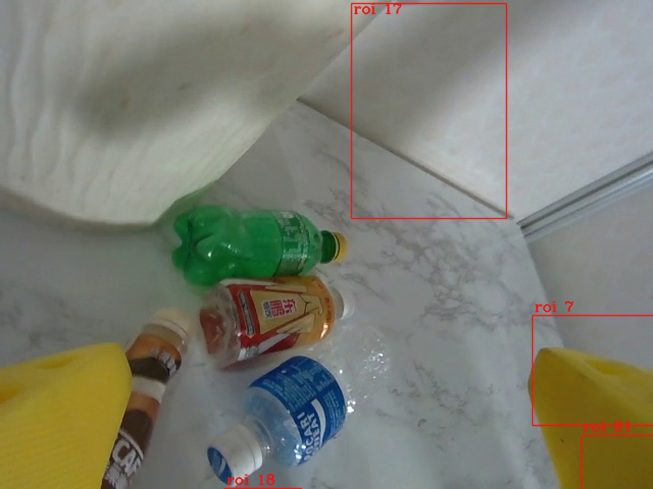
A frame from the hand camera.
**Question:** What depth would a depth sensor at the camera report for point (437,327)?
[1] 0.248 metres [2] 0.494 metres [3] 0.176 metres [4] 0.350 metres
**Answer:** 2

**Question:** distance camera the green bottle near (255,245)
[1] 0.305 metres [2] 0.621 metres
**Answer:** 1

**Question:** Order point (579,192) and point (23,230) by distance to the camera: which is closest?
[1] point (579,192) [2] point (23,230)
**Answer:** 2

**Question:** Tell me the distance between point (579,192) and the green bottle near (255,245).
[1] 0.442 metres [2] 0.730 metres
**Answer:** 2

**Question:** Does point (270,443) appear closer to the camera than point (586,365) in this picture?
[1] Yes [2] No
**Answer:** 2

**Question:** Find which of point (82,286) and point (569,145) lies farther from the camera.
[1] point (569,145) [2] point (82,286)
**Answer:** 1

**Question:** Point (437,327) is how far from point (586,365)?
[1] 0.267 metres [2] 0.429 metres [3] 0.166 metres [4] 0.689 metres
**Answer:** 2

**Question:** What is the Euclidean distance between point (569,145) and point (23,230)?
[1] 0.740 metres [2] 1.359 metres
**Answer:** 1

